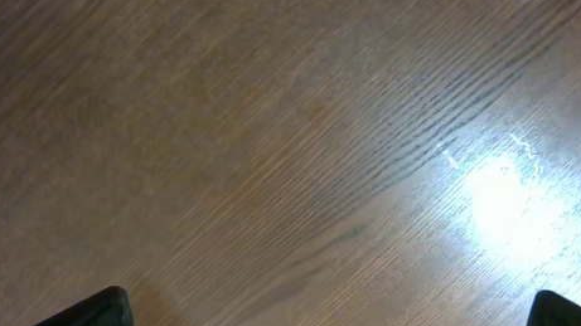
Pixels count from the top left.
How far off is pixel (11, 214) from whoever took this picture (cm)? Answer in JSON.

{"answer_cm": 22.0}

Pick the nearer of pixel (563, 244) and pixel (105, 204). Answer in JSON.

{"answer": "pixel (105, 204)"}

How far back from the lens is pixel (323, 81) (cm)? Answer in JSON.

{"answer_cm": 22.4}

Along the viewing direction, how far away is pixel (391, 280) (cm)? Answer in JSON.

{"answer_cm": 25.7}

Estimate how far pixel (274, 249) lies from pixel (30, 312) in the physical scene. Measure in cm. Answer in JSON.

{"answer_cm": 13.4}

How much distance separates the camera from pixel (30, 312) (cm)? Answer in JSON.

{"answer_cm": 23.2}

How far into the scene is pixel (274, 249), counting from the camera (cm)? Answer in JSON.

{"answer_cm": 24.2}

